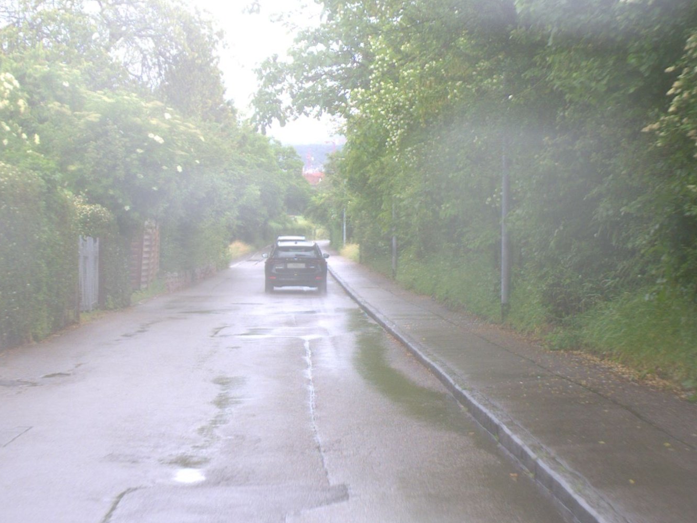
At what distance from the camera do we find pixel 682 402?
13809 mm

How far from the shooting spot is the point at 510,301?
2855cm

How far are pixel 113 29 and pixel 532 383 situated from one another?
116ft

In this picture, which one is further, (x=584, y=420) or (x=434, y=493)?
(x=584, y=420)

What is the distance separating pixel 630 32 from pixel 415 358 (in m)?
8.59

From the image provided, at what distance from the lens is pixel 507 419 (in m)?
13.5

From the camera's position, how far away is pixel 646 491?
9549mm

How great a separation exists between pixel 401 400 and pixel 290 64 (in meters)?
17.0

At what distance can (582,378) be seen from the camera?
16474mm

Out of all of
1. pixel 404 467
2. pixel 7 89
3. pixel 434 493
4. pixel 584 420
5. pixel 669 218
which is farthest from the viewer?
pixel 7 89

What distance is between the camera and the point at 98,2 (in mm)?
51370

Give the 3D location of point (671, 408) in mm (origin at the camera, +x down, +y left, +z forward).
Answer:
(1077, -2372, 13330)

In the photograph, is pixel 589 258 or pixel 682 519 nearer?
pixel 682 519

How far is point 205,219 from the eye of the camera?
56.9m

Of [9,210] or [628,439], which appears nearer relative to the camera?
[628,439]

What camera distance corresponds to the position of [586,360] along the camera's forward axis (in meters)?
18.6

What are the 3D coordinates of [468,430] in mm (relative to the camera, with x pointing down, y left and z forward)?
(1297, -926, 13954)

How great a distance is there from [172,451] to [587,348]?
876 cm

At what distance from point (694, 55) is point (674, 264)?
586 centimetres

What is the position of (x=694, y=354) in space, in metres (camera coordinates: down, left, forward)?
(0.77, -2.87, 15.06)

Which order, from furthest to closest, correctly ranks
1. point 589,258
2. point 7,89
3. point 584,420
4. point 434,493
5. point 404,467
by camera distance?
point 7,89
point 589,258
point 584,420
point 404,467
point 434,493

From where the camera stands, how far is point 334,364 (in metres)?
20.7

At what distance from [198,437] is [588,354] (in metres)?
7.05
